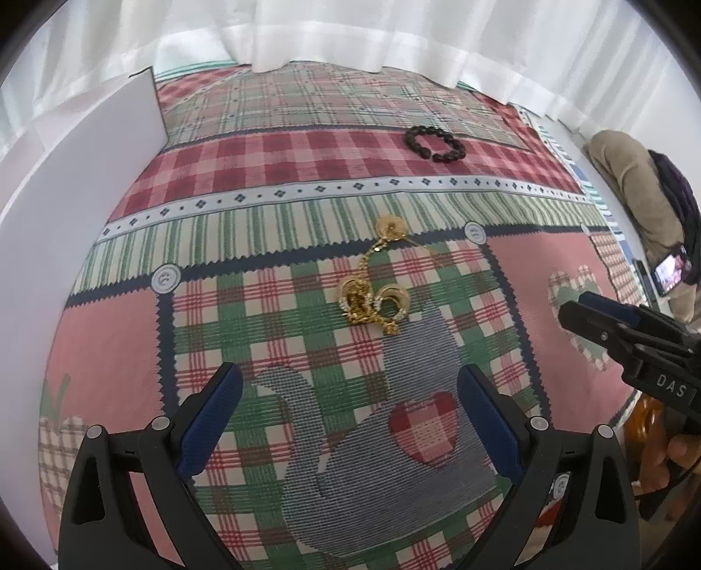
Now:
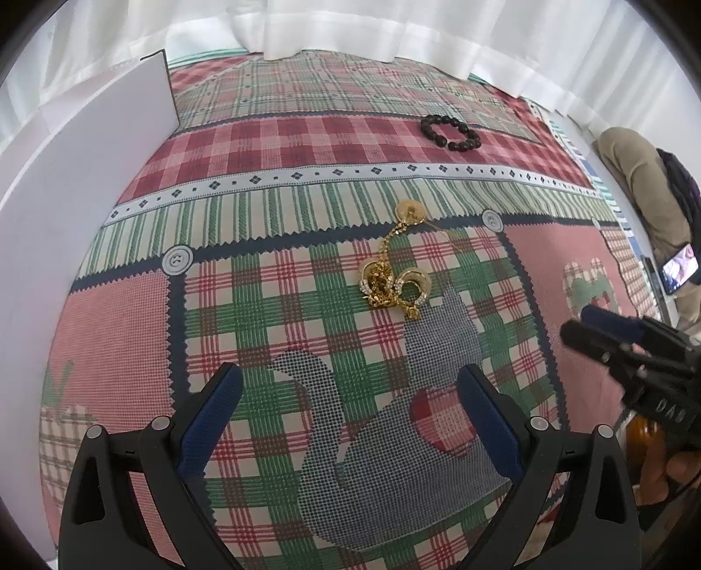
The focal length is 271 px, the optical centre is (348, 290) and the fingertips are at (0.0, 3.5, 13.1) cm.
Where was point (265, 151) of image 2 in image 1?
[249, 168]
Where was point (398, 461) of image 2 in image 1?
[378, 472]
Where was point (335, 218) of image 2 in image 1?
[317, 236]
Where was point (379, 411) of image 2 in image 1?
[358, 423]
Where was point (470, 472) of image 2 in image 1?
[450, 482]
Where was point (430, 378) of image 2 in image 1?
[408, 391]
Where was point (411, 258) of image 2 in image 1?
[391, 274]
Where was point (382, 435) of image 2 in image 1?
[361, 447]
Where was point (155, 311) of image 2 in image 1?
[146, 327]
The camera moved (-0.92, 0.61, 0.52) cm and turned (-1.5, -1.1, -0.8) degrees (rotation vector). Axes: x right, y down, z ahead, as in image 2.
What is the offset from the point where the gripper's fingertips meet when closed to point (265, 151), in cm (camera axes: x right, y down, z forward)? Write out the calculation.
Same point in image 1: (249, 168)
Lens distortion: significant, but it mostly cancels in the depth
Corrected for the turn = (249, 168) rotated by (1.5, 1.1, 0.8) degrees = (255, 159)
Disparity in x = 255 − 265 = -10 px
Pixels from centre = 255 − 348 = -93 px
Depth = (focal length × move right − pixels from centre × move ahead) / disparity = (271 × (-0.92) − (-93) × 0.52) / (-10) = (-249.32 − (-48.36)) / (-10) = -200.96 / (-10) = 20.1 cm
Right of the camera ≈ -7.0 cm
Down from the camera ≈ -11.8 cm
Offset = (right, down, depth) − fingertips = (-7.0, -11.8, 20.1) − (0.0, 3.5, 13.1) = (-7.0, -15.3, 7.0) cm
Would closing now pinch that exact spot? no
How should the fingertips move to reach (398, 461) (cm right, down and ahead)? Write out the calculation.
Same point in image 1: (378, 472)
Lens distortion: too large to triangulate
Depth ≈ 12.1 cm
Right of the camera ≈ 2.7 cm
Down from the camera ≈ 9.1 cm
Offset = (right, down, depth) − fingertips = (2.7, 9.1, 12.1) − (0.0, 3.5, 13.1) = (2.7, 5.6, -1.0) cm
Would closing now pinch that exact spot? no
